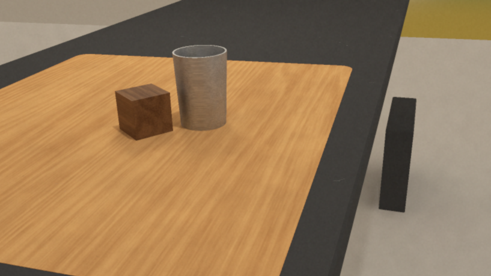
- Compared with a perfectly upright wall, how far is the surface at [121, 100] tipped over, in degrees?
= 0
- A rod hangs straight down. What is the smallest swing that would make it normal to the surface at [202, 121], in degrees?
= 87
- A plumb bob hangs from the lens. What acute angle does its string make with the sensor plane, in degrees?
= 23
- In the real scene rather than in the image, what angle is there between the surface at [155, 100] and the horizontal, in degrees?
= 90
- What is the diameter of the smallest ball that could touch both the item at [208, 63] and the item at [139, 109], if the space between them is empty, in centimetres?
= 1.0
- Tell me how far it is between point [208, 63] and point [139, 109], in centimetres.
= 7.1
